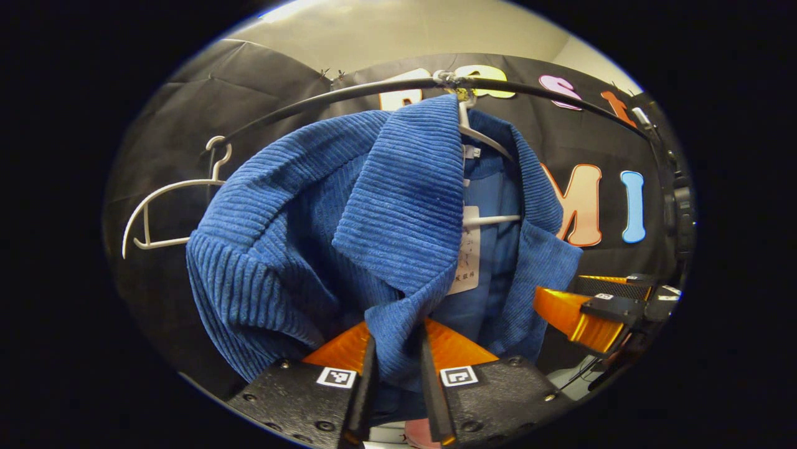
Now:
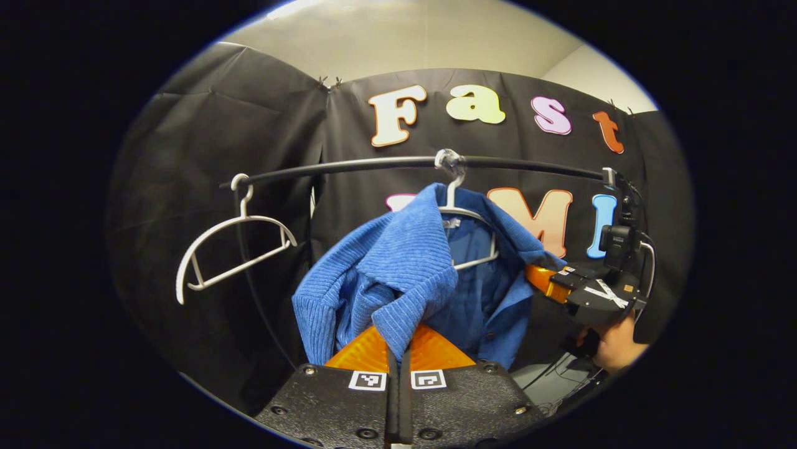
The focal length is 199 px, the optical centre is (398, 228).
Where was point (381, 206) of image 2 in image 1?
hidden
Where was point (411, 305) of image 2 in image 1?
moved
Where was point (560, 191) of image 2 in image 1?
[588, 165]
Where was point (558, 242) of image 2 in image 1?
[592, 225]
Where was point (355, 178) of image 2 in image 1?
hidden
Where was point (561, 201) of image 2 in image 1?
[591, 176]
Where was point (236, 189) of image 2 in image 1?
[211, 151]
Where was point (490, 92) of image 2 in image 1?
[496, 70]
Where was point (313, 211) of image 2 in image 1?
hidden
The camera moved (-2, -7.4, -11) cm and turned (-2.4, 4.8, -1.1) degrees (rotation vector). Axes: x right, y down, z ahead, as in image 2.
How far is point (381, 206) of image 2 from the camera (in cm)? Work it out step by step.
In image 1: hidden, so can't triangulate
Depth by eye ≈ 76.9 cm
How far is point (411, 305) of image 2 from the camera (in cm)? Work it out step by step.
In image 1: it moved, so can't triangulate
Depth by eye ≈ 11.0 cm
